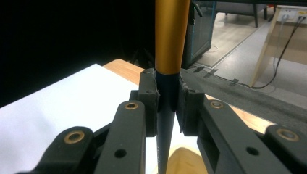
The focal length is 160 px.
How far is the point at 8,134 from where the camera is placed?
0.375 m

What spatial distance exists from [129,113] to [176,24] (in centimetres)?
4.6

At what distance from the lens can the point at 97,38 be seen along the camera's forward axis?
1.095 metres

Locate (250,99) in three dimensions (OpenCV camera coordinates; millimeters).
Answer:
(821, 108, 1326)

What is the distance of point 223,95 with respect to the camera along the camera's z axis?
139.8cm

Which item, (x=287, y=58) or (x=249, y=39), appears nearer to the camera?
(x=287, y=58)

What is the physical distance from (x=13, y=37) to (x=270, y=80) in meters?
1.936

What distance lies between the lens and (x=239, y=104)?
1.294 m

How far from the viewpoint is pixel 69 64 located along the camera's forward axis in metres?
0.962

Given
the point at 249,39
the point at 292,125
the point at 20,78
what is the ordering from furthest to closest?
the point at 249,39 → the point at 292,125 → the point at 20,78

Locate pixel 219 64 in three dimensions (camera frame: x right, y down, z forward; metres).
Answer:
(0.752, -0.251, 1.797)

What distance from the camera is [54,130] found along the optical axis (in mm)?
374

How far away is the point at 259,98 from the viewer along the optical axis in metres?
1.330

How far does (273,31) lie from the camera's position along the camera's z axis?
1121 millimetres

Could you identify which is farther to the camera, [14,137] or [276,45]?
[276,45]

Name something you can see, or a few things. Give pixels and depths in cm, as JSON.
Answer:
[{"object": "golden collar", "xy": [171, 36], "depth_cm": 7.7}, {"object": "black handle", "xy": [166, 119], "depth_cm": 10.1}]

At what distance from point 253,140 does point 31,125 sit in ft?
1.599

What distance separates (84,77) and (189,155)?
46.6cm
